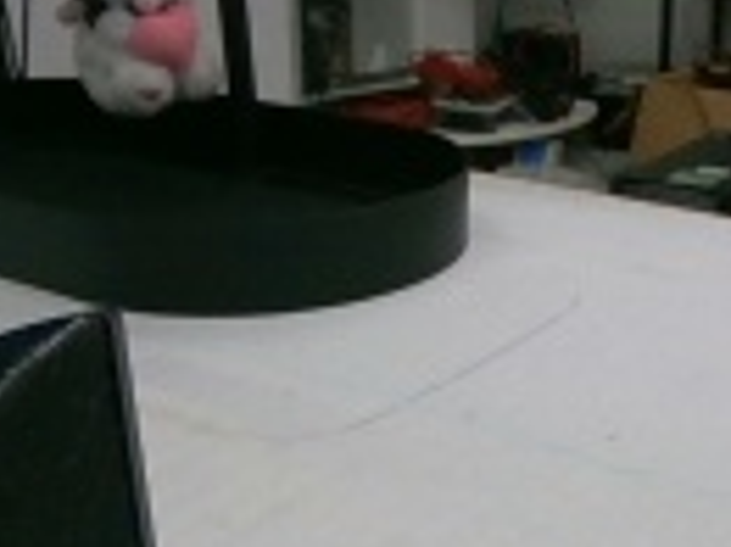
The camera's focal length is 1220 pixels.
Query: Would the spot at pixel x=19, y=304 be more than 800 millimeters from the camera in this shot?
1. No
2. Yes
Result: 1. No
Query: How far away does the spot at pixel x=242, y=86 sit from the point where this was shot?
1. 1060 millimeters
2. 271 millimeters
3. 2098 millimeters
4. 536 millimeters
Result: 4. 536 millimeters
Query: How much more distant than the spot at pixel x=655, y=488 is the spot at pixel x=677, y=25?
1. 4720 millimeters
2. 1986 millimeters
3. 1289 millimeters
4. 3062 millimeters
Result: 4. 3062 millimeters
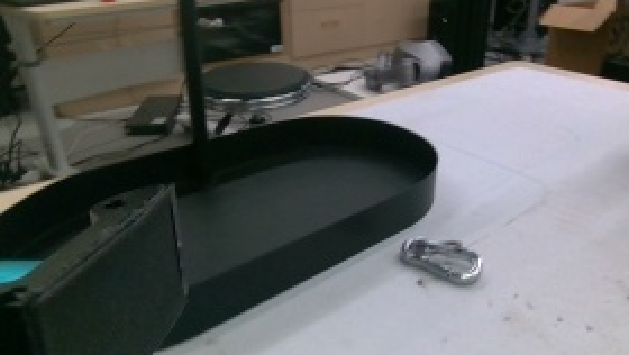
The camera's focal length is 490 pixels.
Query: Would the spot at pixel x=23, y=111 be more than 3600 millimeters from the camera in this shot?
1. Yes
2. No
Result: 2. No
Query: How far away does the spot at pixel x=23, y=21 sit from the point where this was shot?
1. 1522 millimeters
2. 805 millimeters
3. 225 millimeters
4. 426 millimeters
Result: 1. 1522 millimeters
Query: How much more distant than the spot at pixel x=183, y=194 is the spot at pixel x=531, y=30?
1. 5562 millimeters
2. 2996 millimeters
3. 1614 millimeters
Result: 2. 2996 millimeters
